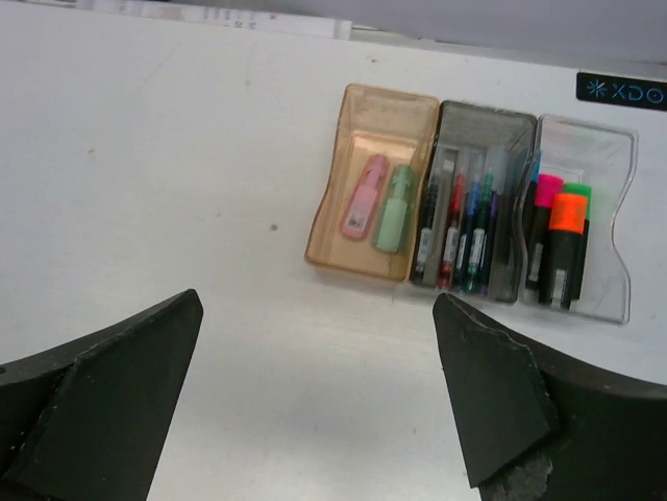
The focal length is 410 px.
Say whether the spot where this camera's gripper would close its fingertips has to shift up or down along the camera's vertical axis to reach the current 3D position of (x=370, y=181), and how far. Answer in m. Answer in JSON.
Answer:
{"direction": "up", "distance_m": 0.087}

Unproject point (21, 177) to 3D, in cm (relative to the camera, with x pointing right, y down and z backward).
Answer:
(-31.5, -7.9, -40.6)

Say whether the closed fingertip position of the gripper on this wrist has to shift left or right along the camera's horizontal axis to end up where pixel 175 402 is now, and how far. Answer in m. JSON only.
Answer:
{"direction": "left", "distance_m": 0.044}

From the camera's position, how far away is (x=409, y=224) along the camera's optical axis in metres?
0.366

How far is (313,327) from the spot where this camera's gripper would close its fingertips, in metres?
0.218

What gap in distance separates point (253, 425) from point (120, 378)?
0.276 metres

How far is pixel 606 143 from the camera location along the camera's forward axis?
0.345m

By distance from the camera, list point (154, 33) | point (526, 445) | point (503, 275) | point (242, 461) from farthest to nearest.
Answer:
point (154, 33) → point (503, 275) → point (242, 461) → point (526, 445)

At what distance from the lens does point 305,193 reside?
1.289ft

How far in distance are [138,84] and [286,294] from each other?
27.8 centimetres

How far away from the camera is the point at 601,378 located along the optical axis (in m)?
0.075

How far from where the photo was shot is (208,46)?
43.5 centimetres

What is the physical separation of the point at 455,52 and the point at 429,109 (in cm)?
14.7

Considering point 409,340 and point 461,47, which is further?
point 461,47

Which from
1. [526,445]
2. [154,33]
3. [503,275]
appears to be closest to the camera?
[526,445]

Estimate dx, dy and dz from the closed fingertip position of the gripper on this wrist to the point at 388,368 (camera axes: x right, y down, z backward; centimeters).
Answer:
(5.3, 8.0, -20.3)

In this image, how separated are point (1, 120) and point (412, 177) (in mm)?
428

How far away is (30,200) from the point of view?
0.400m

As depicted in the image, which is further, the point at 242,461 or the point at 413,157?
the point at 413,157

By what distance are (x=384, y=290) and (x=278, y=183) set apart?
14.4cm

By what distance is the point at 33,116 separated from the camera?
1.386ft

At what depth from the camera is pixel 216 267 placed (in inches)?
14.89

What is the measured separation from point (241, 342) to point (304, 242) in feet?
0.350

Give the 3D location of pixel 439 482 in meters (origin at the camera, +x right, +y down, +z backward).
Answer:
(0.086, 0.184, -0.330)

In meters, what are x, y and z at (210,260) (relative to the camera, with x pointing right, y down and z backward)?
(-0.115, 0.003, -0.380)

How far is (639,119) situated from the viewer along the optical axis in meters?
0.400
